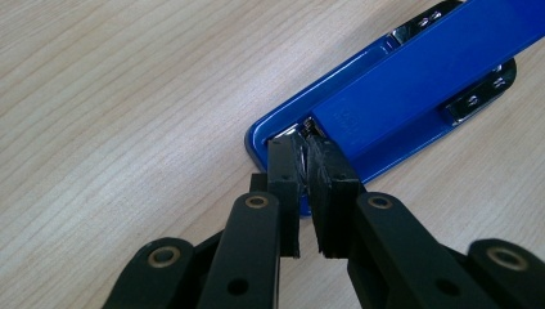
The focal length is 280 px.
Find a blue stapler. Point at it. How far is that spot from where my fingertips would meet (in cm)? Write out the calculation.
Where the fingertips would meet: at (297, 159), depth ≈ 11.2 cm
Blue stapler: at (432, 72), depth ≈ 11.6 cm
Forward = object depth - fingertip depth = 11.6 - 11.2 = 0.4 cm
Right of the fingertips ≈ 5.7 cm
Down from the fingertips ≈ -3.6 cm
Straight-line distance = √(forward² + right² + down²) = √(0.4² + 5.7² + (-3.6)²) = 6.8 cm
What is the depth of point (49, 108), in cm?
13.1
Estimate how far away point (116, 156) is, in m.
0.129
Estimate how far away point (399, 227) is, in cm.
6.3
